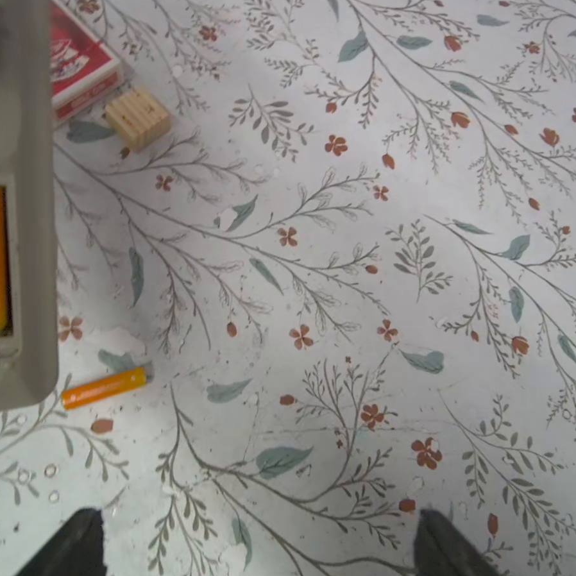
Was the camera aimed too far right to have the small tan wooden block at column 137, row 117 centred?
yes
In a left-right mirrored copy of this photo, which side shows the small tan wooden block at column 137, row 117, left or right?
right
